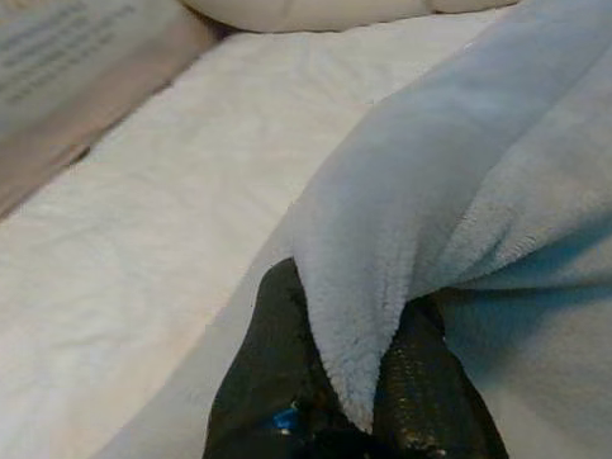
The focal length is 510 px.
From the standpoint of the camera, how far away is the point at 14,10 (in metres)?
0.709

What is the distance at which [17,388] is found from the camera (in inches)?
15.45

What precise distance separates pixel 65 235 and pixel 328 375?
579 millimetres

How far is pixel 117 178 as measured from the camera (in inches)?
26.27

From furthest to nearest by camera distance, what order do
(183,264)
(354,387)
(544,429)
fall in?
1. (183,264)
2. (544,429)
3. (354,387)

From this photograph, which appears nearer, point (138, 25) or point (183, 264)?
point (183, 264)

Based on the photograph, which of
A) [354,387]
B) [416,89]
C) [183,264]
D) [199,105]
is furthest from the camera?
[199,105]

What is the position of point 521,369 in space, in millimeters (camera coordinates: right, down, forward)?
(40, 26, 98)

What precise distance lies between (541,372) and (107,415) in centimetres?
33.8

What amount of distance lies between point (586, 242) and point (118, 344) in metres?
0.389

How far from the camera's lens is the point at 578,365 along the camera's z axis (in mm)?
96

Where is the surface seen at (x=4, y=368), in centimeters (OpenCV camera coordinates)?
(-24.6, 11.3, 41.3)

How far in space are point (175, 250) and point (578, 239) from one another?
0.452 metres

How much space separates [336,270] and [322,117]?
26.12 inches

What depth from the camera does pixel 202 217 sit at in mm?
556

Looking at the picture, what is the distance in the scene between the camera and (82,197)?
640 millimetres

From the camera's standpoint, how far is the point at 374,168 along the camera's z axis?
87 mm

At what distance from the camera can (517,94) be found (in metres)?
0.122

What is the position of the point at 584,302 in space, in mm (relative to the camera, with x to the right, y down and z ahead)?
(53, 14, 100)

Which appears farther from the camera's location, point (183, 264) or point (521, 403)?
point (183, 264)

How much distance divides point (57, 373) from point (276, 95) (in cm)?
53.0

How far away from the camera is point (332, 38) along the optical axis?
3.123 ft
